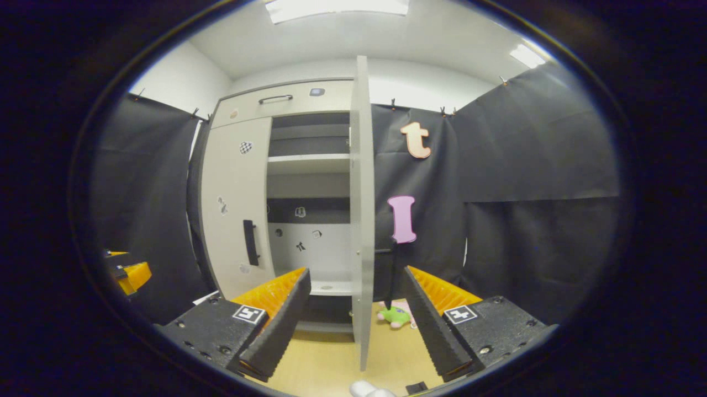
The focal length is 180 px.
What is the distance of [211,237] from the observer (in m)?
0.412

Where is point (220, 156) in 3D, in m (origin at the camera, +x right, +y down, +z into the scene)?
(-0.416, -0.164, 0.414)

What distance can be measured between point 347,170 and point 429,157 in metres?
0.666

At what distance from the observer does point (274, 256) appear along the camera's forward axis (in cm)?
74.1

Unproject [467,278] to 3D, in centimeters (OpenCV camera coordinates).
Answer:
(75.5, 57.7, 92.0)

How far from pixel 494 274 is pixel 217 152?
143.8 cm

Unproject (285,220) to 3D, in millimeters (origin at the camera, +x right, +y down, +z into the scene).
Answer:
(-315, 93, 761)

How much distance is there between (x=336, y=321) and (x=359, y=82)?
0.848m

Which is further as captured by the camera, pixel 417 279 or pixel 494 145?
pixel 494 145

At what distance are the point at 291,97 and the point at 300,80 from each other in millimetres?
100

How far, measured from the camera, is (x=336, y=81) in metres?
0.441

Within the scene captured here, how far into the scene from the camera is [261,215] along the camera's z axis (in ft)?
1.399

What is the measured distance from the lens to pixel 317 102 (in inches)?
17.19

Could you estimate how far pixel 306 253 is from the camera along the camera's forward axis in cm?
76.3

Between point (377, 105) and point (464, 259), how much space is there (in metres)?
1.345

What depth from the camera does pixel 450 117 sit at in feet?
3.424

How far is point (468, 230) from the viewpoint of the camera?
37.97 inches

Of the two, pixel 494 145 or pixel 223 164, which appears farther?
pixel 494 145

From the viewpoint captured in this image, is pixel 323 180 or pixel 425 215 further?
pixel 425 215

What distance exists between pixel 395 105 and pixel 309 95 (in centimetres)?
84.3

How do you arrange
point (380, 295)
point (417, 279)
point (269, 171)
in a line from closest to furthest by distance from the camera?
1. point (417, 279)
2. point (269, 171)
3. point (380, 295)

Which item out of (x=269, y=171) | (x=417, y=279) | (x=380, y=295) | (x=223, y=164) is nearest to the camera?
(x=417, y=279)

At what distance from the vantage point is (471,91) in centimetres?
108.3
